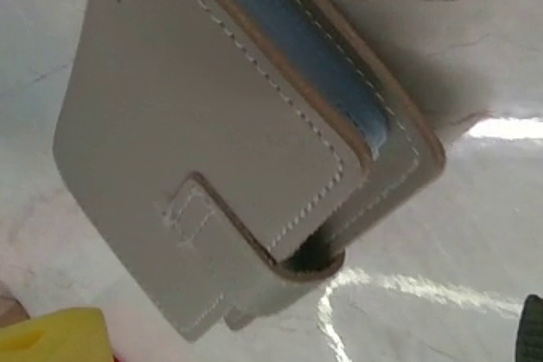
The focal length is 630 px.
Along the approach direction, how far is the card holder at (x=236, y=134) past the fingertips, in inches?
1.4 inches
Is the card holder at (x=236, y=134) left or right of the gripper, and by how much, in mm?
left 14 millimetres
